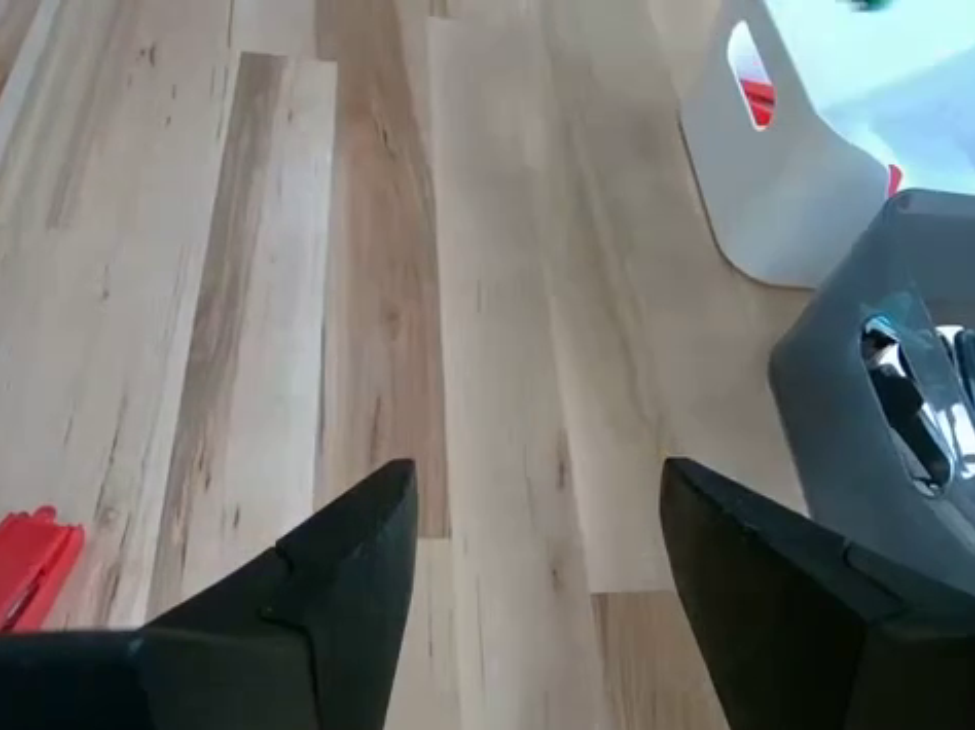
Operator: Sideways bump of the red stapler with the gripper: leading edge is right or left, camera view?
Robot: left
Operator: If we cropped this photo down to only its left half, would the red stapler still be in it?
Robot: yes
